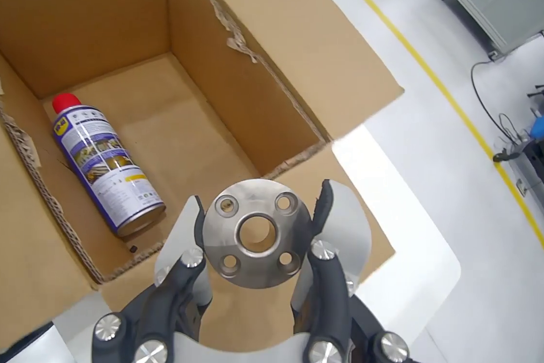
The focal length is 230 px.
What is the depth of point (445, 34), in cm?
194.6
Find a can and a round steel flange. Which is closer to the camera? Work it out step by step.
Can: pixel (117, 186), depth ≈ 25.3 cm
Round steel flange: pixel (263, 264), depth ≈ 10.9 cm
Comparison: 10.9 < 25.3
Closer: round steel flange
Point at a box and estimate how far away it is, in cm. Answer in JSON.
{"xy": [223, 67], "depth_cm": 29.3}
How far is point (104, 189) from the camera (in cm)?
25.1
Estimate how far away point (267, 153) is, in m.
0.321
